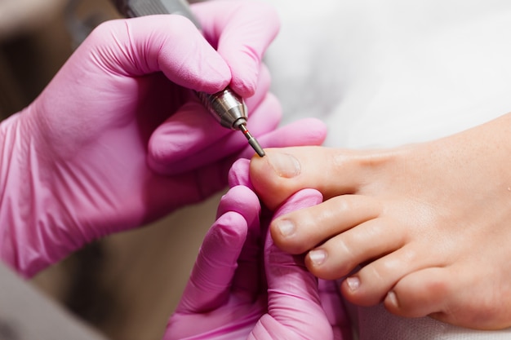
Say the depth of the metal drill handpiece @ <230, 113>. Answer: Roughly 0.313 m.
